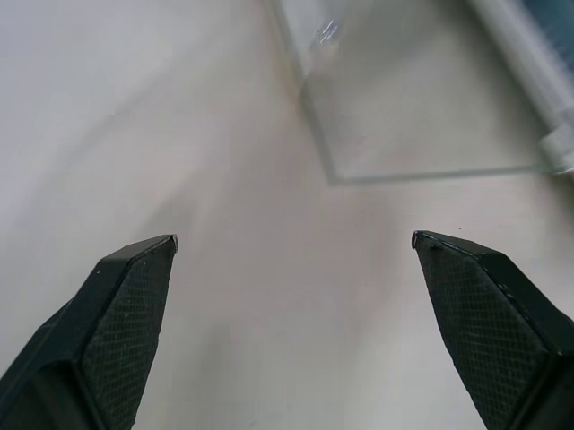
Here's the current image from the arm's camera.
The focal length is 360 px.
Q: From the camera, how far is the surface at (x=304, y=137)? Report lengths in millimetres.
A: 186 millimetres
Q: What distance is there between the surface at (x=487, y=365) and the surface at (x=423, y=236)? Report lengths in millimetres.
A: 39 millimetres
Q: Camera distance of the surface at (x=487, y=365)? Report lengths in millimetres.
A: 69 millimetres
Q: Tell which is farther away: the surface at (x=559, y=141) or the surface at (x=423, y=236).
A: the surface at (x=559, y=141)
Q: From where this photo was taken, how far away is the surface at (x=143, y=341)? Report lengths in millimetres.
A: 77 millimetres
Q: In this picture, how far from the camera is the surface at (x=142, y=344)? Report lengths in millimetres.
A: 77 millimetres
